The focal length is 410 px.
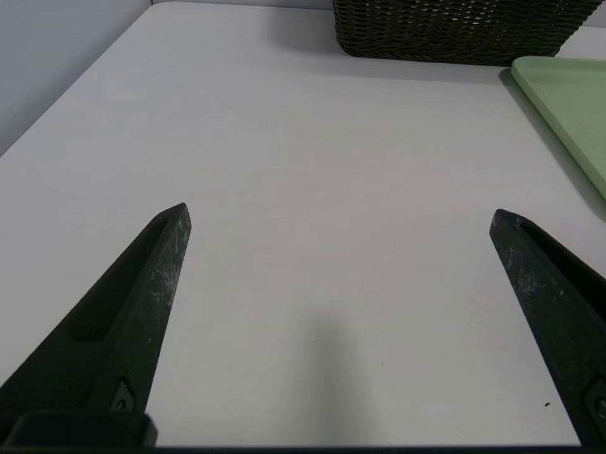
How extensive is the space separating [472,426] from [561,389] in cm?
9.6

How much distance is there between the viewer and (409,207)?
26.9 cm

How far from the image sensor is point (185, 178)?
11.18 inches

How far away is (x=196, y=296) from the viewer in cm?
21.3

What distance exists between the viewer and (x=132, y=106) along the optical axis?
352 millimetres

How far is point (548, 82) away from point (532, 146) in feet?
0.433

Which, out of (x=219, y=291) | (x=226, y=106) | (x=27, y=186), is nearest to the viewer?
(x=219, y=291)

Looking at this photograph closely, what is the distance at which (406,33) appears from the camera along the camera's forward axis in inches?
16.22

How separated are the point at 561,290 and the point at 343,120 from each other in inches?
11.03

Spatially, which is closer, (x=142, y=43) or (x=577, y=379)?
(x=577, y=379)

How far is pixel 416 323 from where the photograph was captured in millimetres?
205

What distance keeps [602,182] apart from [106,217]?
1.093 ft

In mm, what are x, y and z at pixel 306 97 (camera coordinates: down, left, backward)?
(-119, -4, -373)

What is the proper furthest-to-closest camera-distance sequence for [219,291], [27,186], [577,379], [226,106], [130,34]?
[130,34] > [226,106] > [27,186] > [219,291] > [577,379]

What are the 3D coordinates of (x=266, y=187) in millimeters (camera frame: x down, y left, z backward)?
(-27, 24, -279)

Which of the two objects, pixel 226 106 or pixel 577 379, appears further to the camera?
pixel 226 106

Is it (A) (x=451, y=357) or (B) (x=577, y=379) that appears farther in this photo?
(A) (x=451, y=357)

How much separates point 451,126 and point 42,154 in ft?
1.061

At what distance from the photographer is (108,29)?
1.495ft

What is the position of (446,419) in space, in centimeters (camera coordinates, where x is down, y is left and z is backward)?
(8.2, -6.1, -17.1)

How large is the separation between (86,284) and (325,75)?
11.70 inches

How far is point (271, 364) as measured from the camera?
7.38 inches

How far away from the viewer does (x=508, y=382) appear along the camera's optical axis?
0.603ft
